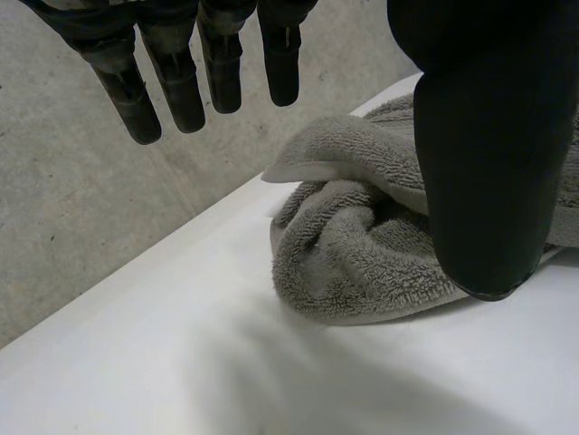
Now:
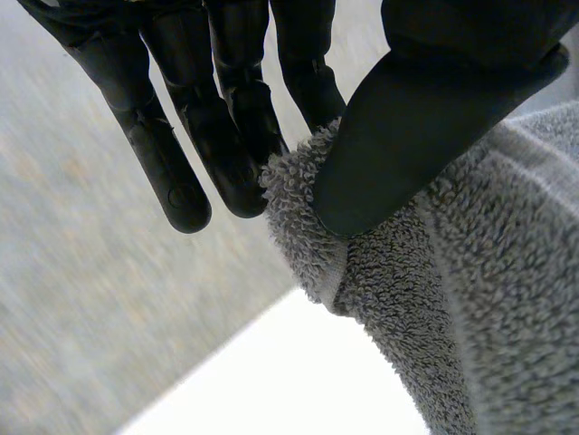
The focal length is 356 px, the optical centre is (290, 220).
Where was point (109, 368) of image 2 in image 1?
out of view
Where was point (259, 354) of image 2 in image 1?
[113, 297]
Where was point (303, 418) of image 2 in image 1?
[134, 353]
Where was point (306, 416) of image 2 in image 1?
[137, 351]
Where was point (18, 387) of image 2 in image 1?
out of view
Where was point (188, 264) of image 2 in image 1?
[32, 194]
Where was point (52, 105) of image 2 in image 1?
out of view
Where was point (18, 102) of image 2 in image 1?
out of view
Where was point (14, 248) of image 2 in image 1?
out of view
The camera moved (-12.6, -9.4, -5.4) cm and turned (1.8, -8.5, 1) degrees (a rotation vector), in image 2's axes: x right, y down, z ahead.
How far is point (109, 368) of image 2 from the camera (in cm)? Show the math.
Match in image 1: out of view, so can't triangulate
Depth by eye ≈ 59.8 cm
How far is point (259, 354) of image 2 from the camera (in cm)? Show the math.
Match in image 1: (113, 297)
Lens distortion: small
With the camera's turn undone = (113, 297) rotated by (-1.8, 8.5, -1) degrees = (175, 306)
Disparity in x = 175 - 259 = -84 px
Pixels from centre = 175 - 290 = -115 px
Depth = (focal length · move right - pixels from centre · move ahead) / disparity = (356 · (-12.6) - (-115) · (-5.4)) / (-84) = (-4485.6 - 621) / (-84) = -5106.6 / (-84) = 60.8 cm
